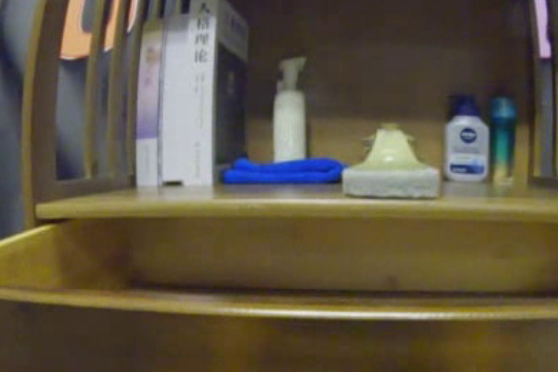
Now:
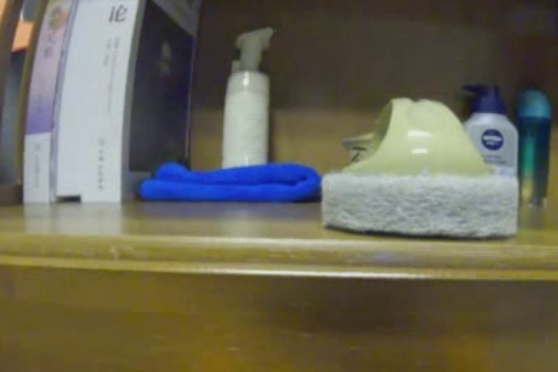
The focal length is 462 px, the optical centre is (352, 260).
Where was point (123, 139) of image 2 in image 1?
[212, 144]
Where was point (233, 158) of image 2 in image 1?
[282, 154]
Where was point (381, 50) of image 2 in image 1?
[388, 67]
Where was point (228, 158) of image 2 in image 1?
[278, 154]
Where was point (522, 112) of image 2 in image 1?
[494, 113]
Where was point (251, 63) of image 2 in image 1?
[290, 83]
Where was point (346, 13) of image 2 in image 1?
[360, 41]
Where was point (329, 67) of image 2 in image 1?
[348, 82]
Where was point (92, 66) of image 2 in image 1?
[184, 93]
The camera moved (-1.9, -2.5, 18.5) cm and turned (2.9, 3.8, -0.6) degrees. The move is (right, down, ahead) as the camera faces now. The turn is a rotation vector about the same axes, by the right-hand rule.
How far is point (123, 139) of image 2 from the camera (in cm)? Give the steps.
In image 1: (212, 144)
Lens distortion: too large to triangulate
Depth by eye ≈ 30.5 cm
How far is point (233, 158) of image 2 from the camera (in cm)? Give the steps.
In image 1: (282, 154)
Lens distortion: too large to triangulate
Depth by eye ≈ 42.3 cm
